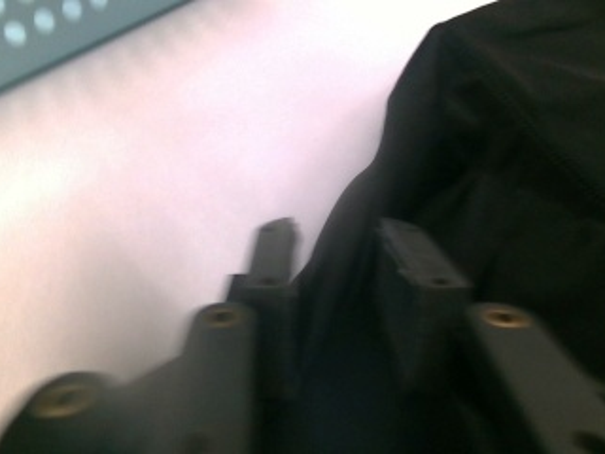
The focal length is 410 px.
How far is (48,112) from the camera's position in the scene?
20.3 centimetres

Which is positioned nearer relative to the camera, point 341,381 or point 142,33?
point 341,381

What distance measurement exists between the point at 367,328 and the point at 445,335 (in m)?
0.037

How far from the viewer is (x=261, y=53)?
0.213 meters

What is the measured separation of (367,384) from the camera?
0.319ft

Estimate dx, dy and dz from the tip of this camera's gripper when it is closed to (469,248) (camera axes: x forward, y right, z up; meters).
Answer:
(0.017, 0.044, 0.000)

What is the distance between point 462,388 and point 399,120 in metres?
0.121

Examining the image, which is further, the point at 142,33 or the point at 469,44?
the point at 142,33

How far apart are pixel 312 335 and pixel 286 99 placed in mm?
121

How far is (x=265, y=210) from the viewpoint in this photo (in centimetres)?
15.8

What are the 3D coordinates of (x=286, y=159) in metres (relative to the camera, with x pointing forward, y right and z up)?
(0.171, -0.007, 0.028)

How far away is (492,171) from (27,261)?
0.178 meters

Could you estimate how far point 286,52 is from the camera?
21.1cm

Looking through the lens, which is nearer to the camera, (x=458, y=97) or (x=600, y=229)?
(x=600, y=229)

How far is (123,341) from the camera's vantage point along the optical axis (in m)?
0.134

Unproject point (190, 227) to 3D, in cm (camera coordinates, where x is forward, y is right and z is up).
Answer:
(15.7, -4.3, 0.0)

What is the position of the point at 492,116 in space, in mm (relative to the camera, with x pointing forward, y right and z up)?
(164, 76, 44)

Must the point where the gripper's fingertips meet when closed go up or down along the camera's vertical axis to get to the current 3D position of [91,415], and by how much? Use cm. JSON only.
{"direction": "down", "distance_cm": 1.8}

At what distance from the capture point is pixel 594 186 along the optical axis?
0.425ft

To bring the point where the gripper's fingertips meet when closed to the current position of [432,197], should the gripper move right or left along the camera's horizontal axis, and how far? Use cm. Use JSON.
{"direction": "right", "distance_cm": 3.9}

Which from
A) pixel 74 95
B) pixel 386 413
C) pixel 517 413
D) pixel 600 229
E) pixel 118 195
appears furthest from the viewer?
pixel 74 95

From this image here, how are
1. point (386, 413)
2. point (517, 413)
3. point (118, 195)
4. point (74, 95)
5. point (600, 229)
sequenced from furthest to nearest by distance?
point (74, 95) > point (118, 195) > point (600, 229) > point (386, 413) > point (517, 413)

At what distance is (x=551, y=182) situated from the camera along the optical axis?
140 millimetres

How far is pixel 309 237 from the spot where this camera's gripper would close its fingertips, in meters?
0.031

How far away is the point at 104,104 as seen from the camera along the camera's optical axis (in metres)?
0.202

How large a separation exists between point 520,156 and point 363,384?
105mm

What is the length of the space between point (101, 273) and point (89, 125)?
0.084 metres
